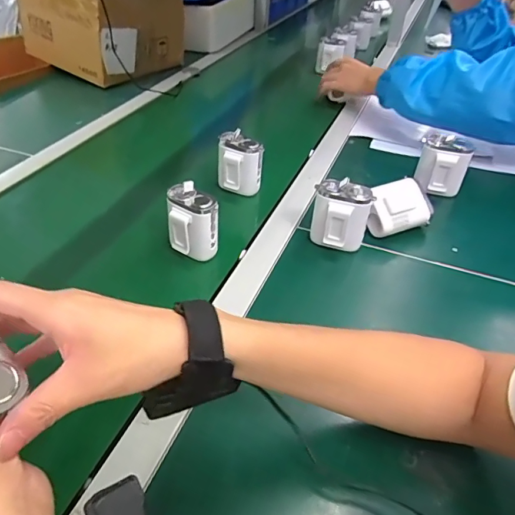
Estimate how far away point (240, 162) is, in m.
0.673
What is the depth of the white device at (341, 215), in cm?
57.8
